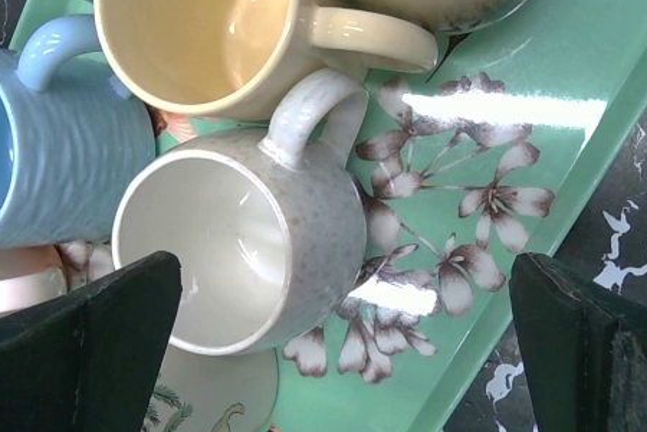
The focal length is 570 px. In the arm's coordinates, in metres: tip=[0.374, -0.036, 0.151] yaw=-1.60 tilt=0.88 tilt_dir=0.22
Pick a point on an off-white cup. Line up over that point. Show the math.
Off-white cup: pixel (237, 229)
Spot straight below the gripper: (427, 223)
Gap right in the image ≈ -0.095 m
Gap up in the image ≈ -0.004 m
Image right, in the arm's axes = (cos(yaw), sin(yaw)) = (cos(-1.60), sin(-1.60)) = (-0.029, -1.000)
Image up, in the arm's axes = (-sin(yaw), cos(yaw)) = (1.000, -0.029)
Move = gap right · image right + gap up · image up = -0.095 · (-0.029, -1.000) + (-0.004) · (1.000, -0.029) = (-0.001, 0.095) m
Goal = tip + move = (0.374, -0.036) + (-0.001, 0.095) = (0.373, 0.059) m
Distance to move = √((-0.001)² + 0.095²) = 0.095 m
Lined up to begin with (within 0.02 m)? 0.095 ≥ 0.02, so no
